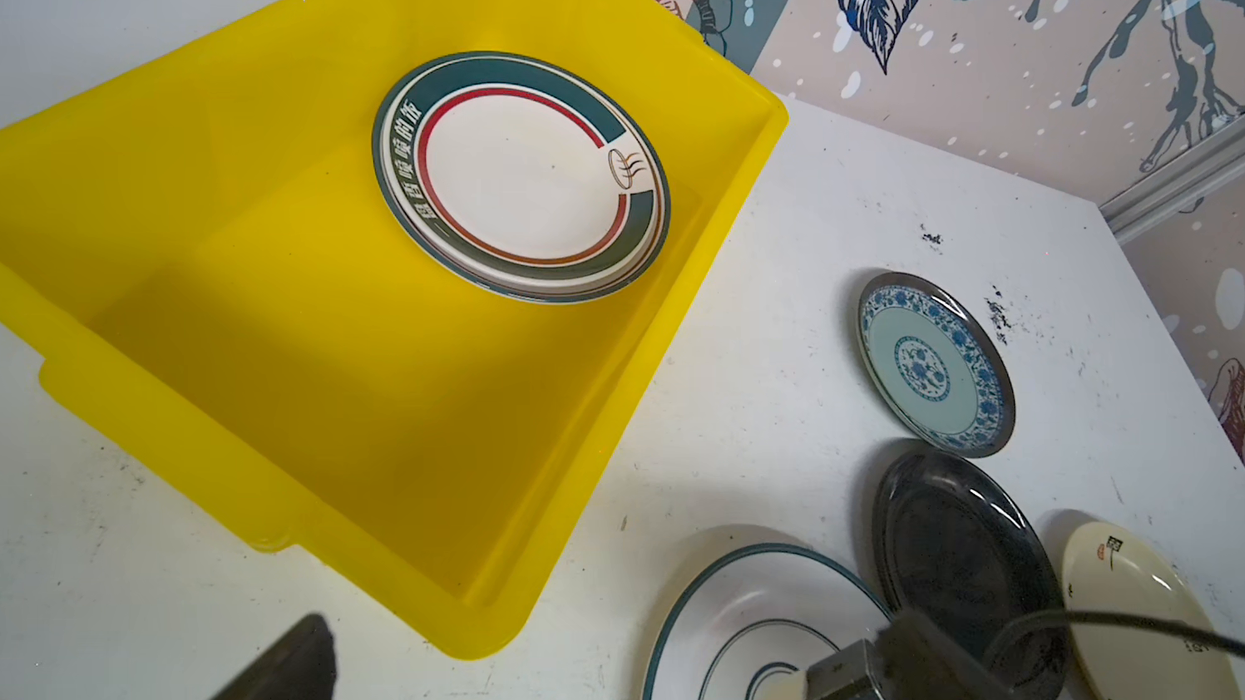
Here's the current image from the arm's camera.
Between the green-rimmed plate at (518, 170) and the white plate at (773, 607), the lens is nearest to the white plate.
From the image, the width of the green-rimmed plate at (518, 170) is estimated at 19.4 cm.
